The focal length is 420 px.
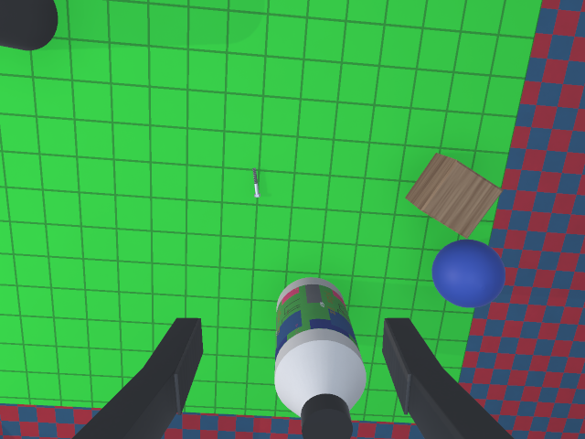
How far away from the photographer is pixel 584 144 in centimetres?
117.9

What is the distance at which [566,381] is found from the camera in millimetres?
1398

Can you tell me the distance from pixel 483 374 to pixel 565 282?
39.4 cm

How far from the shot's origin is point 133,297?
379 millimetres

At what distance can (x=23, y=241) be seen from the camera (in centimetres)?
36.2

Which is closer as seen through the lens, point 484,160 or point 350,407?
point 350,407

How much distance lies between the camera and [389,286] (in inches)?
15.03

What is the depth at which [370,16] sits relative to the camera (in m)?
0.319

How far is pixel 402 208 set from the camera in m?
0.361

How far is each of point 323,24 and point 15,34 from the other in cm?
21.4

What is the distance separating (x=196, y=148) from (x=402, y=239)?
0.194 metres

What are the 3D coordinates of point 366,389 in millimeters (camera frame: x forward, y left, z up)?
(412, -73, -167)

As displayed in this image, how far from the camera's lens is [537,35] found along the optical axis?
1096 mm

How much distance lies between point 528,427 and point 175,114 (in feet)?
5.404

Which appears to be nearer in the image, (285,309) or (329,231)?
(285,309)

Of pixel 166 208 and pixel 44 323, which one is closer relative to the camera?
pixel 166 208

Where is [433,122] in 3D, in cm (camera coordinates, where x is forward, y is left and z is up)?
(34.2, -11.6, 8.0)
